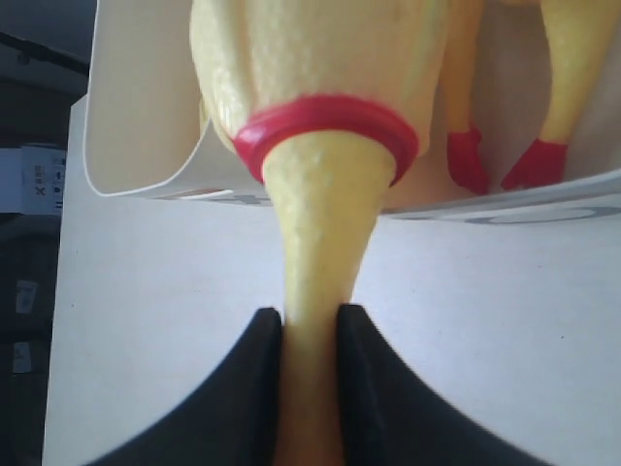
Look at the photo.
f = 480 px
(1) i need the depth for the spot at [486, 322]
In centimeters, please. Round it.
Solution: 27 cm
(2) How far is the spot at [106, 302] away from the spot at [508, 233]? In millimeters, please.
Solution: 550 mm
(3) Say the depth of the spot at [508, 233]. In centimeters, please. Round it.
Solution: 27 cm
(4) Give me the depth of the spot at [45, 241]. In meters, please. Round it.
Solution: 1.79 m
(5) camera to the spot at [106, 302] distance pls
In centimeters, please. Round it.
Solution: 65 cm
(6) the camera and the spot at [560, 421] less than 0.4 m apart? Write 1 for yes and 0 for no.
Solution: 1
